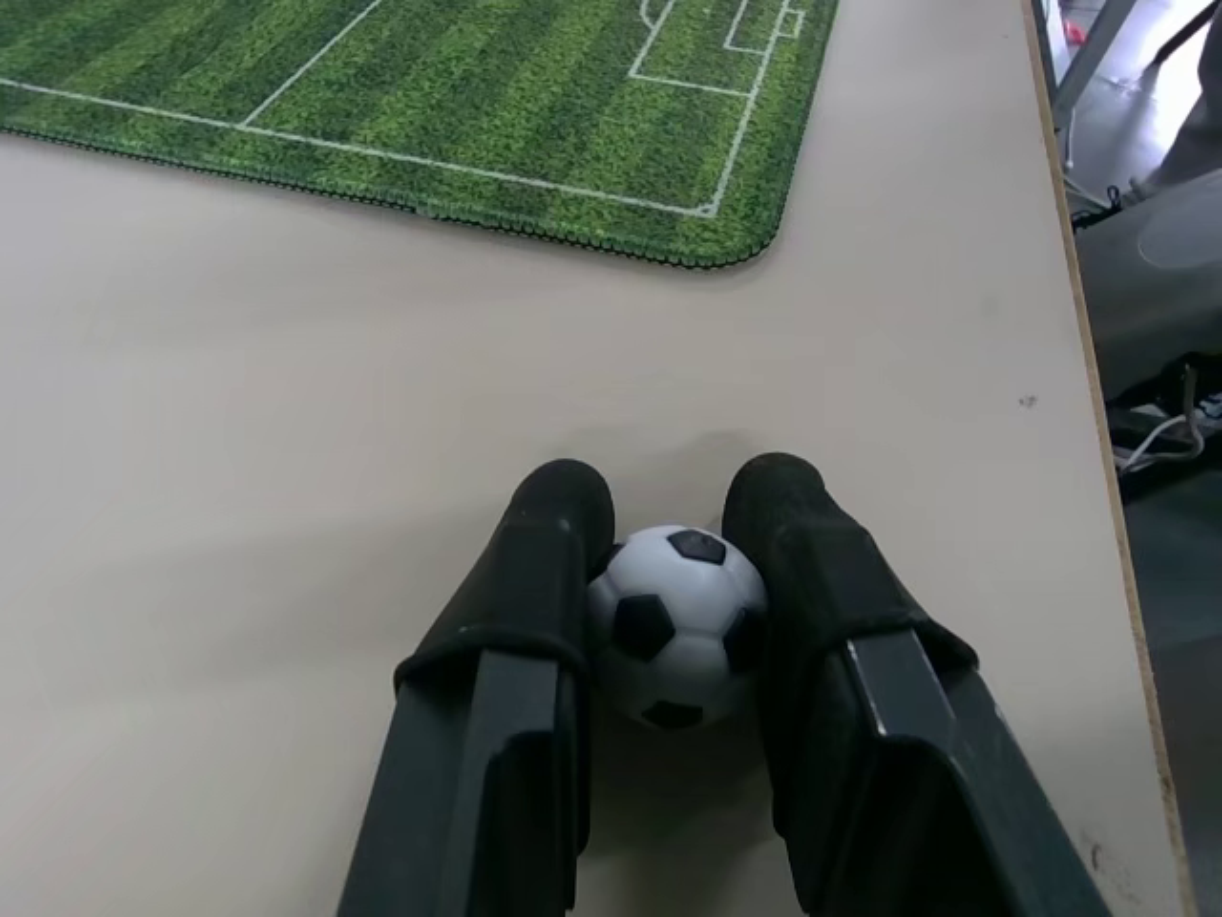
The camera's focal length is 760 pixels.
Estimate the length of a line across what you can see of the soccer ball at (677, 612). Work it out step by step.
Physical size ~ 2.2 cm
Edges: (677, 526), (677, 728)
Size in the image = 728 - 526 = 202 px
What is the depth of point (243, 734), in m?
0.092
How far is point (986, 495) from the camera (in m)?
0.109
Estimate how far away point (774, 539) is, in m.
0.078
